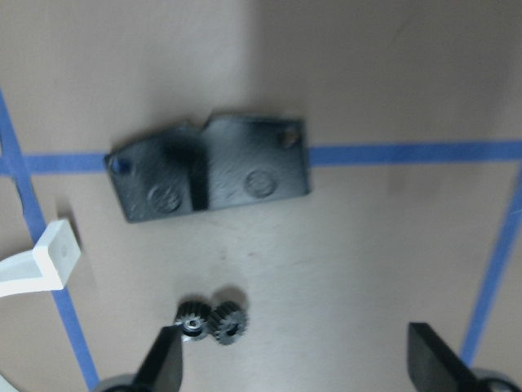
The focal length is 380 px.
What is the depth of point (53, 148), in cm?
17.1
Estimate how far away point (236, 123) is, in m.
0.158
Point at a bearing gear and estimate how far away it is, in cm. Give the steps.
Location: (227, 322)
Edges: (214, 336), (241, 309)
Apparent size = √((241 - 214)² + (336 - 309)²) = 38 px
Actual size ≈ 2.1 cm
Distance from the camera = focal length · actual size / apparent size = 380 · 2.1 / 38 = 21.0 cm
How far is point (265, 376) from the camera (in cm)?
24.4
